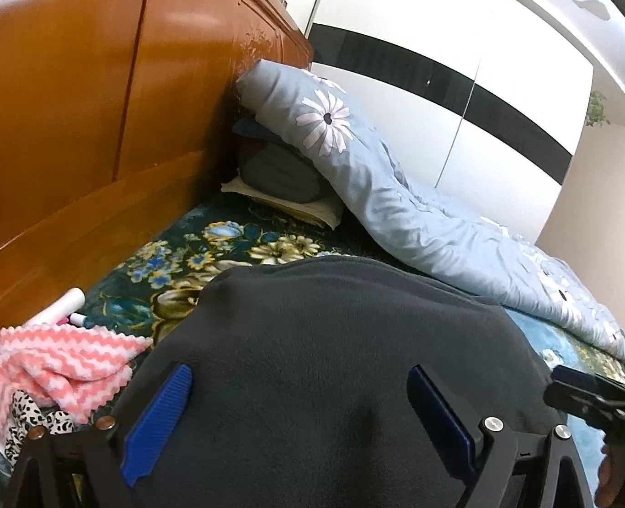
### Figure out whether the dark grey fleece garment at (338, 350) or the white tube at (63, 309) is nearer the camera. Answer in a sentence.
Comparing how far the white tube at (63, 309) and the dark grey fleece garment at (338, 350) are from the camera, the nearer is the dark grey fleece garment.

### Measure how far the dark grey fleece garment at (338, 350) and the white tube at (63, 309) are from each other. Answer in a sentence.
A straight line from the dark grey fleece garment at (338, 350) to the white tube at (63, 309) would be 11 inches long.

### Could you estimate how far the light blue floral quilt at (406, 200) is from the camera? Answer in a sentence.
The image puts the light blue floral quilt at (406, 200) at a depth of 23 inches.

### Depth reading at the point at (203, 254)? Answer in a sentence.
The estimated depth of the point at (203, 254) from the camera is 17 inches.

